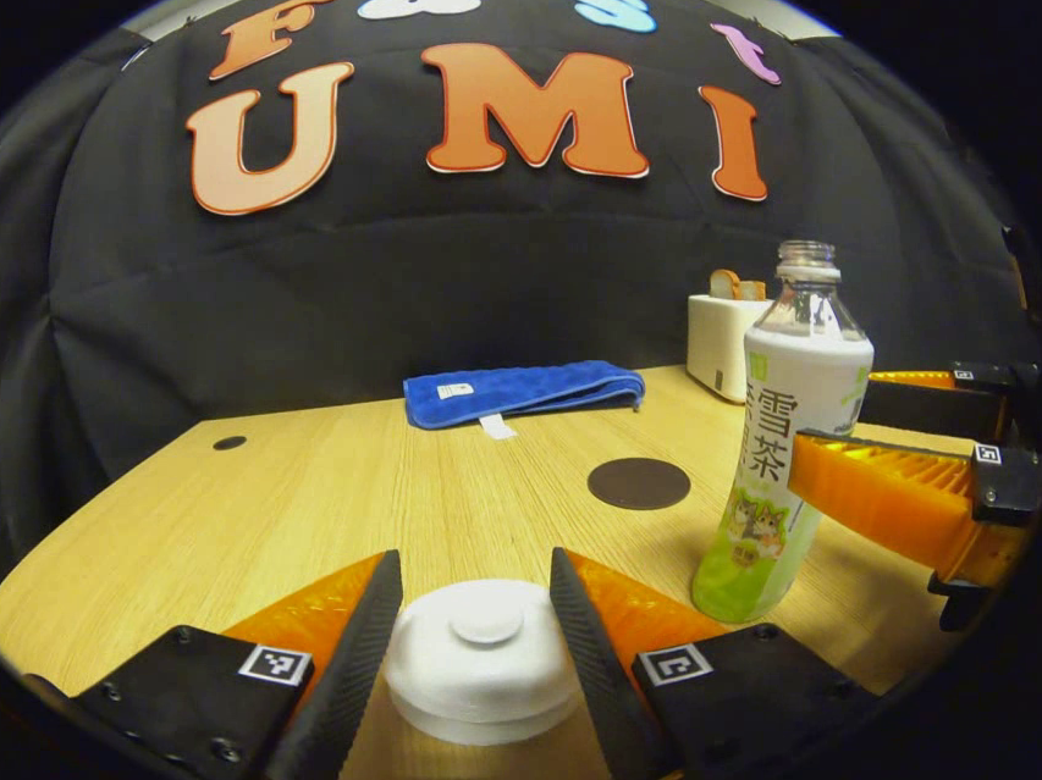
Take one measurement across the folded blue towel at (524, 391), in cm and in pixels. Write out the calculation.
True size ≈ 36.0 cm
Edge pixels: (406, 405), (641, 378)
Size in pixels = √((641 − 406)² + (405 − 378)²) = 237 px
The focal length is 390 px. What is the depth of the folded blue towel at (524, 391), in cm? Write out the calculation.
Distance = focal length × true size / size in pixels = 390 × 36.0 / 237 = 59.2 cm
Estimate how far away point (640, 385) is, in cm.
52.8
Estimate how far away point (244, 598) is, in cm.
21.6
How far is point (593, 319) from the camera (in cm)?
63.8
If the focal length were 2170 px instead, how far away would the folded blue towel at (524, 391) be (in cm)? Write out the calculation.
Distance = focal length × true size / size in pixels = 2170 × 36.0 / 237 = 329.6 cm
